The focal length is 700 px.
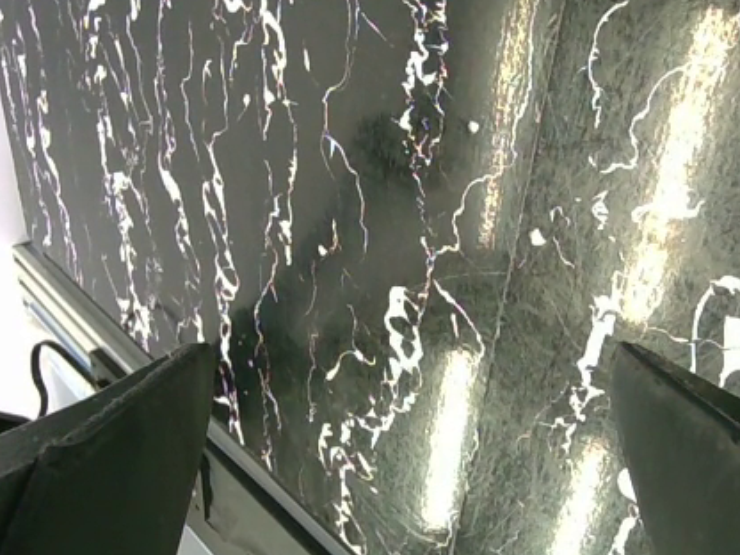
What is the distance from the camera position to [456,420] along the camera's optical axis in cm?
32.5

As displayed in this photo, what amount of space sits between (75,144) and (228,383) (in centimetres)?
23.8

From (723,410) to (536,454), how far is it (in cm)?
20.2

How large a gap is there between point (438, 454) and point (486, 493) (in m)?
0.031

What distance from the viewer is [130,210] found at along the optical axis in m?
0.531

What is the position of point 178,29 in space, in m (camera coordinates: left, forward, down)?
(0.108, 0.401, -0.141)

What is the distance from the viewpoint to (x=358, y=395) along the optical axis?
38.0cm

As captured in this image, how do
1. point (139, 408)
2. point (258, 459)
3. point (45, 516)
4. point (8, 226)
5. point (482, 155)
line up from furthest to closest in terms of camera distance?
1. point (8, 226)
2. point (258, 459)
3. point (482, 155)
4. point (139, 408)
5. point (45, 516)

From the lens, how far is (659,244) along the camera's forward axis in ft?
0.726

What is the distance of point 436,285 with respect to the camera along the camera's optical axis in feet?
1.008

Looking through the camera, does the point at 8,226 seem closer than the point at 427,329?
No

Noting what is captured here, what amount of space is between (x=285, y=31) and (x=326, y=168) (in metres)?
0.067

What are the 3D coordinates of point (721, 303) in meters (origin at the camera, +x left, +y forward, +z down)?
(-0.110, 0.211, 0.008)

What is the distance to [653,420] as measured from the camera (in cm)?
12.1

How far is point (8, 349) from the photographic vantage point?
0.863 meters

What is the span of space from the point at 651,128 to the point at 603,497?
0.147 metres

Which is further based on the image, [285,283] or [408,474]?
[285,283]

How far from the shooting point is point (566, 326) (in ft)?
0.853

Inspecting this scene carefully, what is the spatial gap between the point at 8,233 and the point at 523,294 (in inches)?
27.52

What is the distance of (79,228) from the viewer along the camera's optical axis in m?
0.626

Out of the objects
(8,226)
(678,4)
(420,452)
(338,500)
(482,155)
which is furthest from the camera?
(8,226)

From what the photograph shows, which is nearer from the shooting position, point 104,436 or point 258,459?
point 104,436

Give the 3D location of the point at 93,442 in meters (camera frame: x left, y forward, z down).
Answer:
(0.037, 0.097, 0.022)
